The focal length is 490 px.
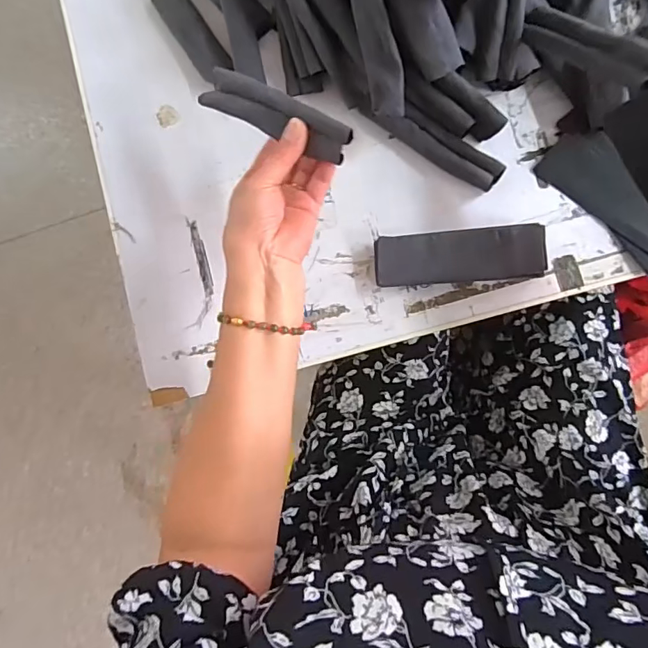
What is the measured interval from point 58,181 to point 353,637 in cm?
173.2

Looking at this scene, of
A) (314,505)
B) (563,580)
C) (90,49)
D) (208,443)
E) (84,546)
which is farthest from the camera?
(84,546)

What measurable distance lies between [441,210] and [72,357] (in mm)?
1280

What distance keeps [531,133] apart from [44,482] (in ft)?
4.950

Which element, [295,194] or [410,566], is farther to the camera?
[295,194]

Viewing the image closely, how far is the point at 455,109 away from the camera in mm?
447

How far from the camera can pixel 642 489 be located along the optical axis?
52.6 centimetres

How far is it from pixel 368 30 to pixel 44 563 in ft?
5.309

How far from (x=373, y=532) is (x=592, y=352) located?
0.308 meters

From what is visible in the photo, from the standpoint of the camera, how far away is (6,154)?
1.535 metres

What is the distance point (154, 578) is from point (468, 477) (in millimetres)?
255

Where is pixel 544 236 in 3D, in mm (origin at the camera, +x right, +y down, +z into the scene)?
(208, -83, 455)

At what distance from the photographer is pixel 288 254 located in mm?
374

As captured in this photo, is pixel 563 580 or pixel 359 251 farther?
pixel 359 251

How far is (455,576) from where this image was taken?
0.935ft

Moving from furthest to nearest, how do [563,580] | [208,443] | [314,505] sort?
1. [314,505]
2. [208,443]
3. [563,580]

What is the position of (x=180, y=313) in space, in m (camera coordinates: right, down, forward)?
(-0.151, -0.013, 0.523)

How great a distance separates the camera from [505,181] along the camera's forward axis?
47.2 cm

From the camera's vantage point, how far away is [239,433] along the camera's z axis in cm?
36.4

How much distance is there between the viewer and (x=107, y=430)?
4.632ft

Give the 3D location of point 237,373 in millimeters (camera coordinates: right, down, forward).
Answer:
(-63, 34, 364)

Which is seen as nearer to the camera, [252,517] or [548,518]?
[252,517]

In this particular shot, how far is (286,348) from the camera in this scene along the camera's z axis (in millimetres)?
373
